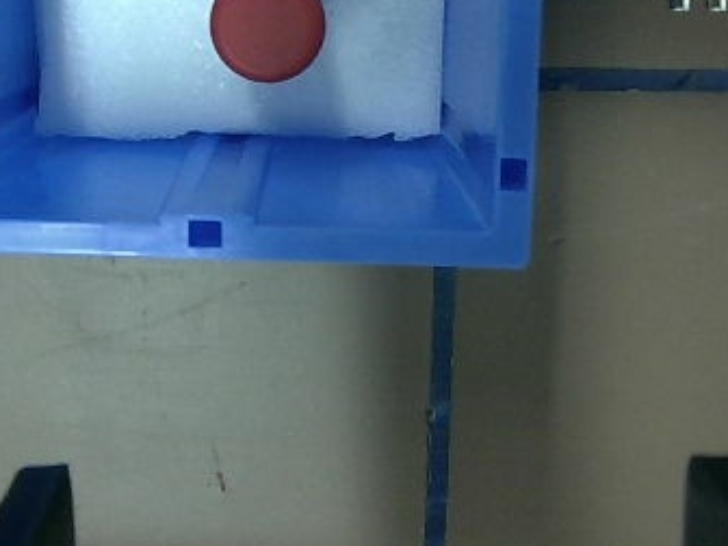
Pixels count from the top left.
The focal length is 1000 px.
required lateral move for the red button	left
Image up/down needed from the tool axis for the red button	up
remaining stroke from fingertips to the red button	17.6 centimetres
